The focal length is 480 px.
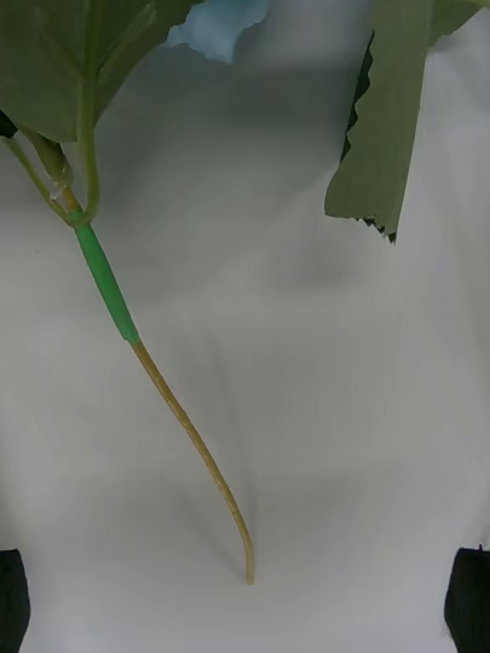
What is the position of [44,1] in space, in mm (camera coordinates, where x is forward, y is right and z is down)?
(75, -32, -52)

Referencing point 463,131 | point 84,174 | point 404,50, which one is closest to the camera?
point 404,50

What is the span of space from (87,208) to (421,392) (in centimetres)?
14.6

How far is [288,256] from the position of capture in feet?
0.53

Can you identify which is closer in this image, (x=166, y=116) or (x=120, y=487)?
(x=166, y=116)

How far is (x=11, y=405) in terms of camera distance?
0.16 meters

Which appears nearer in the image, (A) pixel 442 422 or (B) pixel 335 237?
(B) pixel 335 237

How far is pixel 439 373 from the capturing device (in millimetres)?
195

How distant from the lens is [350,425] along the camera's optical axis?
0.19 m

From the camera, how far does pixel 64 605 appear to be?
187 mm

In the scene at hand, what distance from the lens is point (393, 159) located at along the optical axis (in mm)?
86

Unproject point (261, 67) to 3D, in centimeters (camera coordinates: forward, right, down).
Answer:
(14.1, 0.5, -7.8)

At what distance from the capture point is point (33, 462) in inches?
6.45

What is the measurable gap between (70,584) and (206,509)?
0.06 m

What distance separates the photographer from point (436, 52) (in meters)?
0.15

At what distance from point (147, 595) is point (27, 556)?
0.05m

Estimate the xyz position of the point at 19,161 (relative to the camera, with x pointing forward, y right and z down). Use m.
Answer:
(0.133, -0.064, -0.047)

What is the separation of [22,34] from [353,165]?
58mm

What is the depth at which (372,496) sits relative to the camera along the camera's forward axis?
208 mm

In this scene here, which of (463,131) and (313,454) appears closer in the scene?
(463,131)

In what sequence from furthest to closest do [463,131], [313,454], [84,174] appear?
[313,454]
[463,131]
[84,174]

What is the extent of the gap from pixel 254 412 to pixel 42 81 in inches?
5.09

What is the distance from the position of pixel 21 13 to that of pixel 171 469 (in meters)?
0.15
